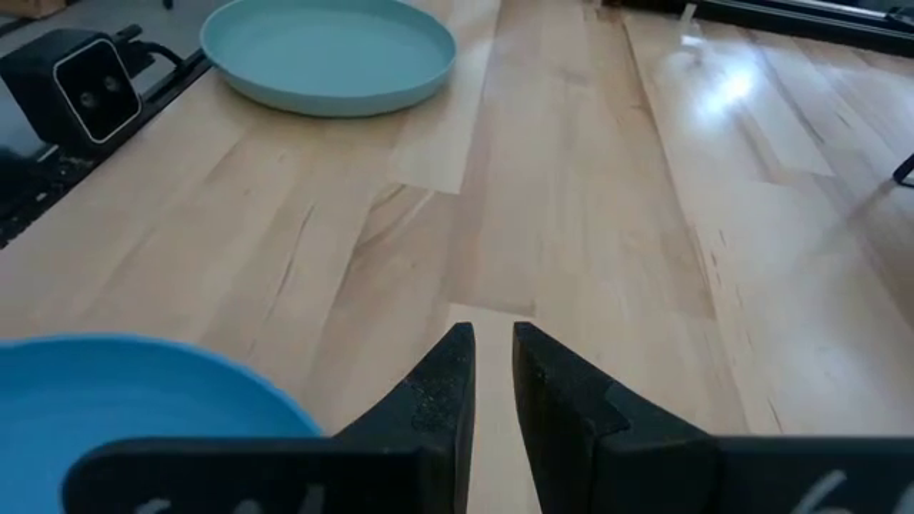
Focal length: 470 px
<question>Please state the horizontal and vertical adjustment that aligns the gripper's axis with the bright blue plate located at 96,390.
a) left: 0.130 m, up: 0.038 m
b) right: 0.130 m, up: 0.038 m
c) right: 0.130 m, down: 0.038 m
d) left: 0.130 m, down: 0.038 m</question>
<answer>d)</answer>
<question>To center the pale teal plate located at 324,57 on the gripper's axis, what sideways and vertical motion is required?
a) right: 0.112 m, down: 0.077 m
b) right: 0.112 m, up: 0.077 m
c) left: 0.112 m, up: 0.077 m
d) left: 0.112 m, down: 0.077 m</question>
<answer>c)</answer>
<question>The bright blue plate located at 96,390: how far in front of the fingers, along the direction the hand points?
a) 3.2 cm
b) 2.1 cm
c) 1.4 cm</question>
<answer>a)</answer>
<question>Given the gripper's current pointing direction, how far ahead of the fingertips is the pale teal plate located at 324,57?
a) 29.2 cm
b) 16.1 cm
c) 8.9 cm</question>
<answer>a)</answer>
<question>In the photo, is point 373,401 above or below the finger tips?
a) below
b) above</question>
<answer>a)</answer>
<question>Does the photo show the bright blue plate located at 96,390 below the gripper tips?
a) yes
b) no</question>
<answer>a)</answer>
